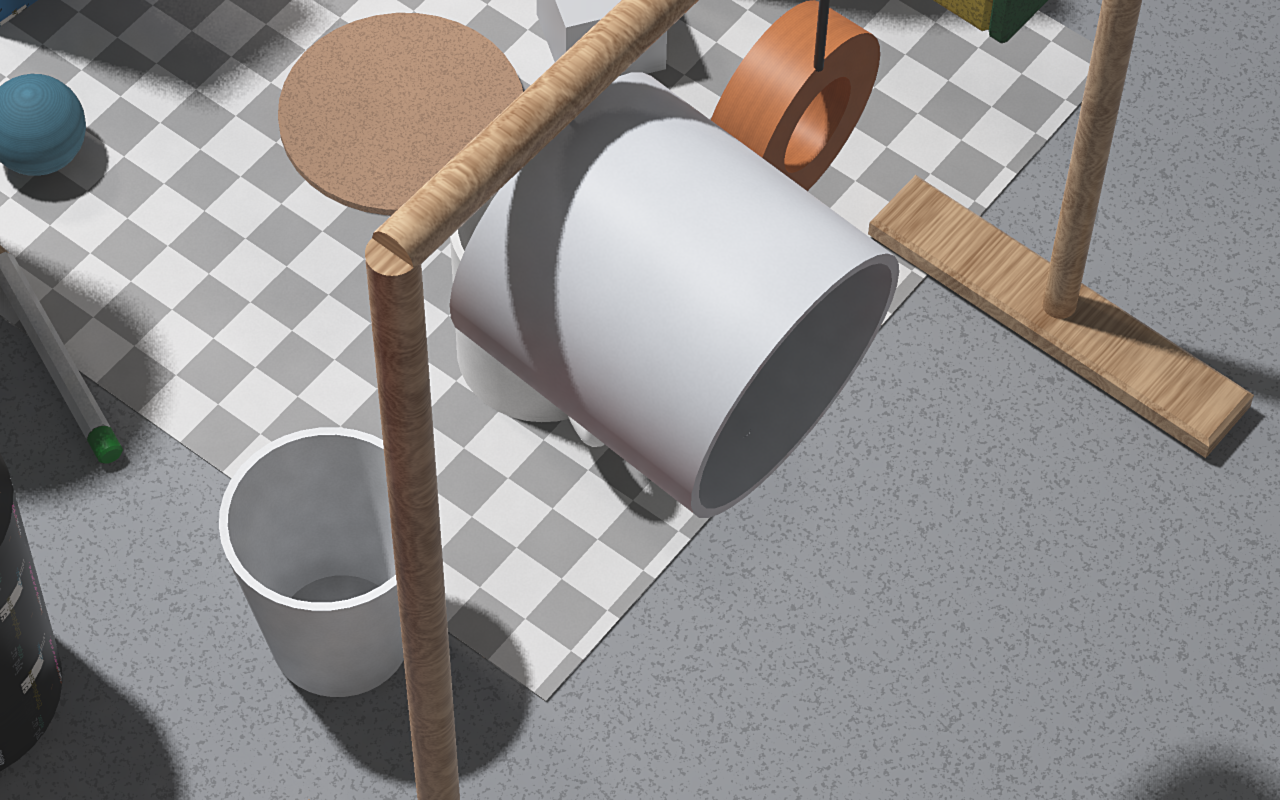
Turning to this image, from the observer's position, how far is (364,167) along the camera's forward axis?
53.30 inches

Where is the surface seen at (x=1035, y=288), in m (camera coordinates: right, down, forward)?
(0.152, -0.043, 1.317)

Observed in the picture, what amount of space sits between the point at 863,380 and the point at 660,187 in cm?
48.4

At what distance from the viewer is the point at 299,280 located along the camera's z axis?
1.33 metres

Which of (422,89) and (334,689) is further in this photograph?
(422,89)

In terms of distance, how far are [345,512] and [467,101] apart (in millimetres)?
219

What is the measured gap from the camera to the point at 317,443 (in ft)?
3.92

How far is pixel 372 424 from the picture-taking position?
4.247 feet

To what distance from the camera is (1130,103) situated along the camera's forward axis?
1.38 meters

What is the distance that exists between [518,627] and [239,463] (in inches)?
4.98

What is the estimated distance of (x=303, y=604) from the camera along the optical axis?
3.795 ft

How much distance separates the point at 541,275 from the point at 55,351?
1.650 feet

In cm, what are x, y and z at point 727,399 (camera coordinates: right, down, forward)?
(2.1, 0.0, 81.9)

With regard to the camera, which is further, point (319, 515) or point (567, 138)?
point (319, 515)

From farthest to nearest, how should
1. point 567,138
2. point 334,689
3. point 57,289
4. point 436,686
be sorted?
point 57,289
point 334,689
point 436,686
point 567,138

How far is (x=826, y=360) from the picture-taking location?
0.89 m

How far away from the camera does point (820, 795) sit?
3.987 ft
